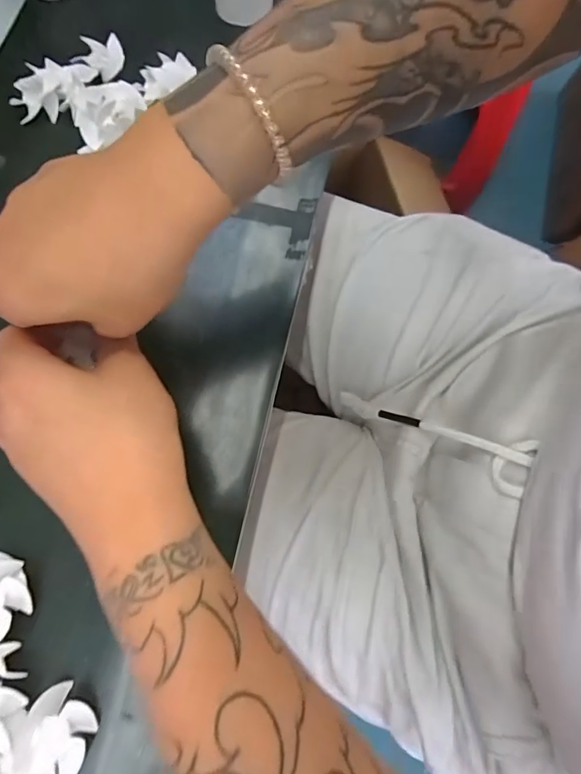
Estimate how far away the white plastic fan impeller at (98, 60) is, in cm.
39.3
